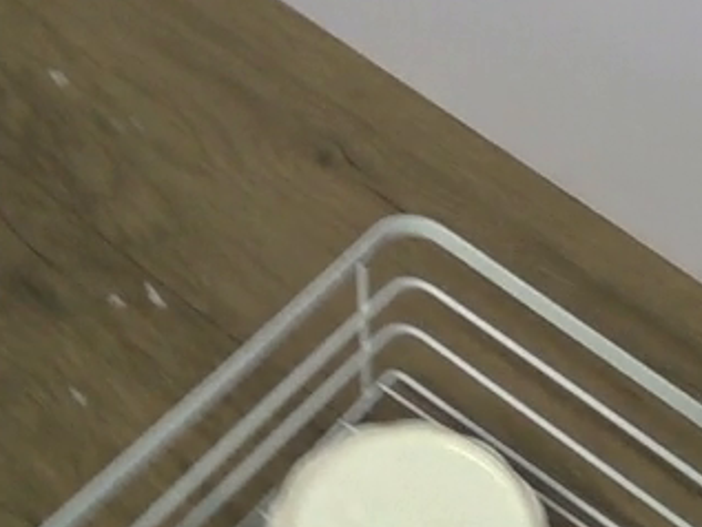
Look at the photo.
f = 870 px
Question: Please tell me the depth of pixel (510,91) as seen from the camera. In cm, please.
Answer: 54.9

Question: Please tell me the depth of pixel (435,114) as seen from the camera. In cm, please.
Answer: 59.4

Question: Please tell me the depth of pixel (116,350) as seen from the camera. In cm, please.
Answer: 46.3

Question: Please tell me the depth of pixel (417,457) as seen from the camera. In cm, please.
Answer: 36.4

Question: Please tell me the depth of pixel (153,346) as seen from the camera. In cm, please.
Answer: 46.6

Question: Please tell me the depth of pixel (614,180) as seen from the camera. In cm, please.
Answer: 52.9

